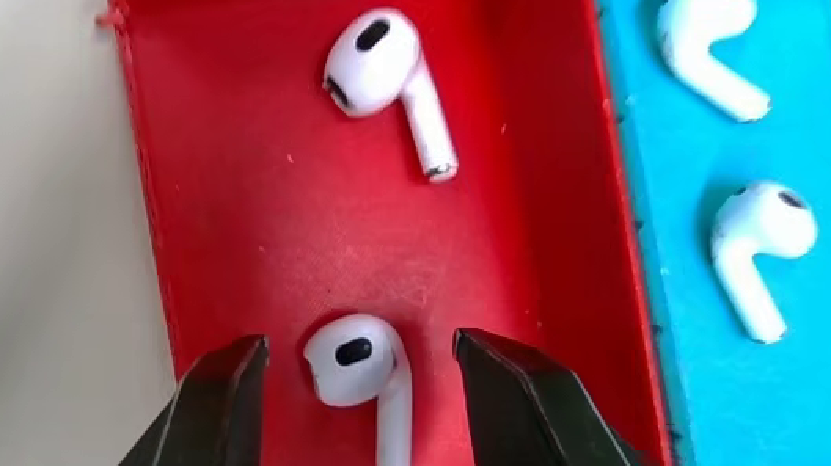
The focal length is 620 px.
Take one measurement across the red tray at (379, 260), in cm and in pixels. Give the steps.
Real size ≈ 8.9 cm
Opposite edges: (163, 299), (630, 217)
Size in pixels = √((630 - 163)² + (299 - 217)²) = 474 px
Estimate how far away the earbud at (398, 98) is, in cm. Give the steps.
Real size ≈ 1.8 cm
Opposite edges: (349, 114), (435, 87)
Size in pixels = √((435 - 349)² + (114 - 87)²) = 90 px
Distance = focal length × real size / size in pixels = 620 × 1.8 / 90 = 12.4 cm
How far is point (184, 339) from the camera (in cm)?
12.7
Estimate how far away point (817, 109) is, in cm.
14.3
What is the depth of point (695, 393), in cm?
13.8
